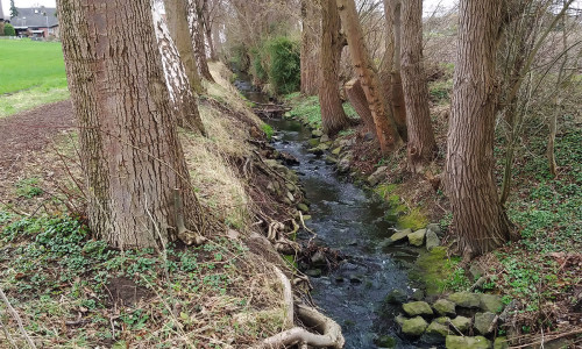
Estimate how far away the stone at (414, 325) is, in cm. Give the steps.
Opposite edges: (400, 325), (427, 325)
Real span ≈ 31.3 cm
Span in pixels = 427 - 400 = 27 px
Focal length ≈ 430 px
Distance from the camera = focal length · real span / span in pixels = 430 · 31.3 / 27 = 498.5 cm
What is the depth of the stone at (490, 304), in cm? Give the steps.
Opposite edges: (480, 304), (504, 304)
Real span ≈ 26.9 cm
Span in pixels = 504 - 480 = 24 px
Distance from the camera = focal length · real span / span in pixels = 430 · 26.9 / 24 = 482.0 cm
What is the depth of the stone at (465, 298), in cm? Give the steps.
Opposite edges: (447, 297), (480, 301)
Real span ≈ 39.3 cm
Span in pixels = √((480 - 447)² + (301 - 297)²) = 33 px
Distance from the camera = focal length · real span / span in pixels = 430 · 39.3 / 33 = 512.1 cm
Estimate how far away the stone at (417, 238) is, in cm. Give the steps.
Opposite edges: (407, 236), (425, 236)
Real span ≈ 28.9 cm
Span in pixels = 425 - 407 = 18 px
Distance from the camera = focal length · real span / span in pixels = 430 · 28.9 / 18 = 690.4 cm
